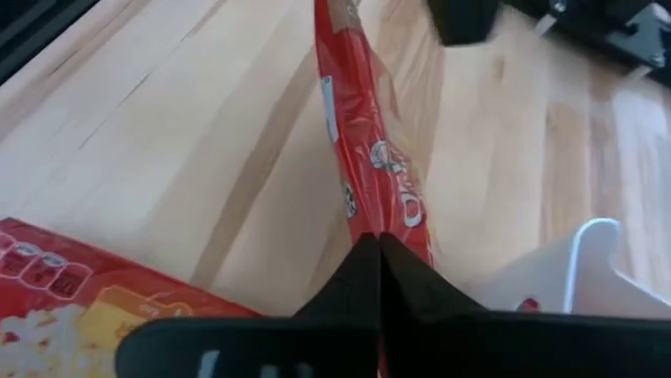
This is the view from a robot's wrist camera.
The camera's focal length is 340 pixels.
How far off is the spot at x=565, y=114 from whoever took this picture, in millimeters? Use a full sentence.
From the viewpoint of this photo, the spot at x=565, y=114 is 273 mm away.
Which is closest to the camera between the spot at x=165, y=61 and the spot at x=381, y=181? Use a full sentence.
Checking the spot at x=165, y=61 against the spot at x=381, y=181, the one with less depth is the spot at x=381, y=181.
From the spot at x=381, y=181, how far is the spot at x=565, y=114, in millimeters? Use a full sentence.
The distance of the spot at x=381, y=181 from the spot at x=565, y=114 is about 237 mm.
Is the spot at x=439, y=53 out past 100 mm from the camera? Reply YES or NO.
YES
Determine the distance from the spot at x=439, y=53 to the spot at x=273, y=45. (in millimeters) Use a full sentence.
Measured in 3D, the distance from the spot at x=439, y=53 to the spot at x=273, y=45 is 128 mm.
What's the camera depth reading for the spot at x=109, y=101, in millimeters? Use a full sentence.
The depth of the spot at x=109, y=101 is 183 mm.
